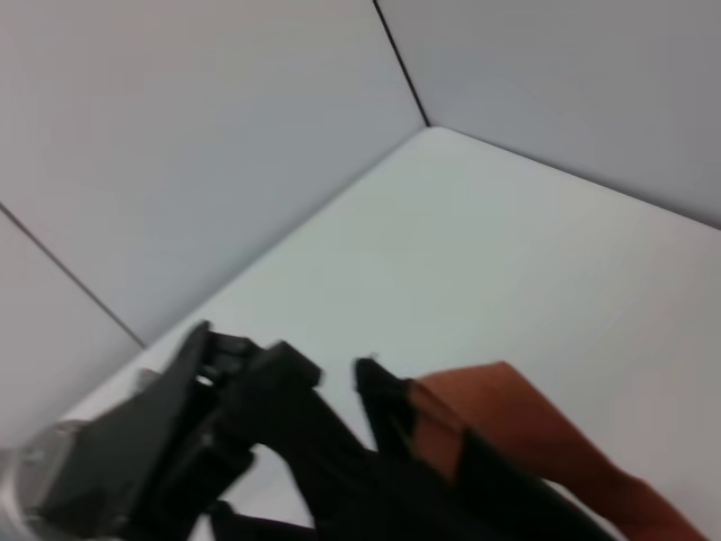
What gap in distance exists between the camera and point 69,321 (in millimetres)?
669

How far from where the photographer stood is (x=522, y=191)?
641 millimetres

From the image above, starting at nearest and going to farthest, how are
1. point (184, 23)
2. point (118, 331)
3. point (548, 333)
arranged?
point (548, 333) < point (184, 23) < point (118, 331)

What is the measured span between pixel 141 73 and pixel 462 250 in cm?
32.5

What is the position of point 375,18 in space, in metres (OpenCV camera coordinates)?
(0.008, -0.262, 0.709)

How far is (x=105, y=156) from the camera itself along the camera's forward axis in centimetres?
62.0

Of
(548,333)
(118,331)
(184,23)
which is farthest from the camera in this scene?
(118,331)

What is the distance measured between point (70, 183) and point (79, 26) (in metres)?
0.14

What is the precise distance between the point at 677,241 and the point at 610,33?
16.6 centimetres

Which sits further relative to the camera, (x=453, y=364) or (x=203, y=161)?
(x=203, y=161)

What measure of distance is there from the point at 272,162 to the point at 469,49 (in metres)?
0.23

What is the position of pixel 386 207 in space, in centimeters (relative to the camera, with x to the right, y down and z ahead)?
(2.0, -6.8, 71.6)

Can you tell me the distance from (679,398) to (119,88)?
50.7 cm

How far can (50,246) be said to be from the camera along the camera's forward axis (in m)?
0.63

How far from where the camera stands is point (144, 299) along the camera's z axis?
70.5 centimetres

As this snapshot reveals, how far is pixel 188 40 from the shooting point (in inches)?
24.27

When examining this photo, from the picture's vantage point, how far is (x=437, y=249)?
63.4 centimetres

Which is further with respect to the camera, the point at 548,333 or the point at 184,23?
the point at 184,23

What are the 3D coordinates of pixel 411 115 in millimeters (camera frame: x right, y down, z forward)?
(51, -183, 797)

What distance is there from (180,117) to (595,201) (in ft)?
1.26

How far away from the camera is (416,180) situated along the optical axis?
28.68 inches

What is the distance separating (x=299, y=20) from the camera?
2.187 ft
